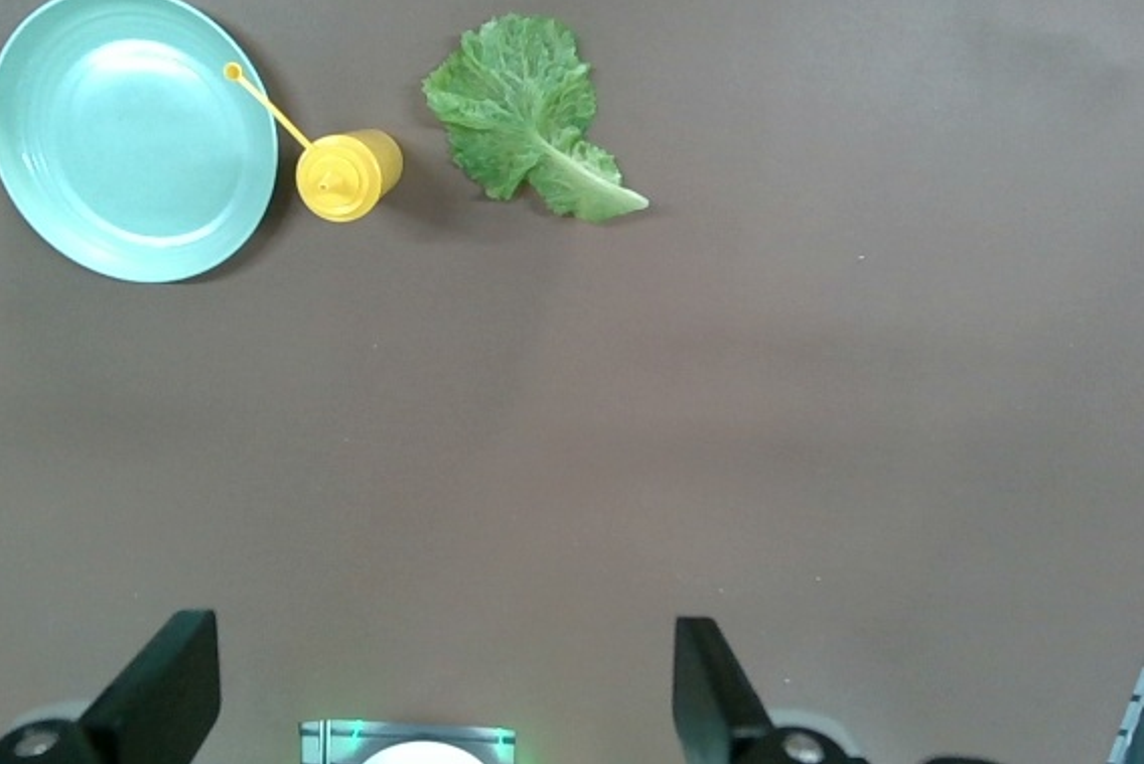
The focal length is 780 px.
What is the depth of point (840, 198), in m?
0.58
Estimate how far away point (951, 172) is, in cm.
57.9
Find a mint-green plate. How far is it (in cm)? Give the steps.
Position in the image: (133, 156)
Endpoints: (1, 175), (249, 96)
Apparent size = √((249 - 1)² + (175 - 96)²) = 260 px
Physical size ≈ 18.2 cm
Depth = focal length × physical size / apparent size = 780 × 18.2 / 260 = 54.6 cm
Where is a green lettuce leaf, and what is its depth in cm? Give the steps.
Position in the image: (514, 103)
Endpoints: (482, 26), (565, 214)
Apparent size = √((565 - 482)² + (214 - 26)²) = 206 px
Physical size ≈ 14.1 cm
Depth = focal length × physical size / apparent size = 780 × 14.1 / 206 = 53.4 cm
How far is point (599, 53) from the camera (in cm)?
55.1
